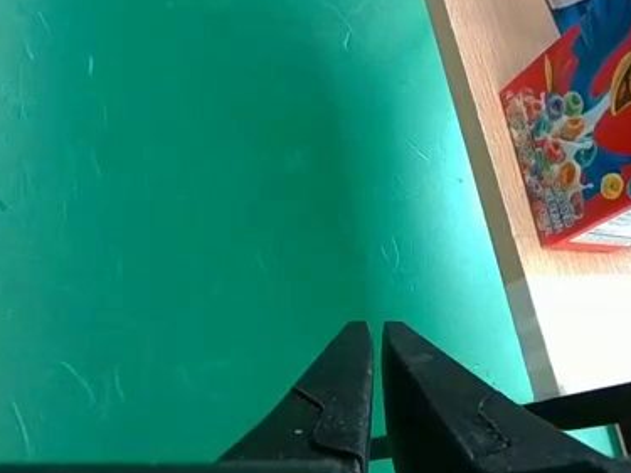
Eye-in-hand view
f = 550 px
1. For the spot at (503, 436) and the spot at (458, 159), whose distance to the camera is larger?
the spot at (458, 159)
2. What's the straight distance from the spot at (295, 56) over to the spot at (583, 128)?
around 24.7 centimetres
3. Depth comparison between the spot at (583, 128) and the spot at (4, 64): which is farther?
the spot at (4, 64)
4. Distance from the spot at (503, 436) to the spot at (339, 130)?
around 33.9 centimetres
5. At what distance from the camera does the spot at (509, 63) appear?
around 24.6 centimetres
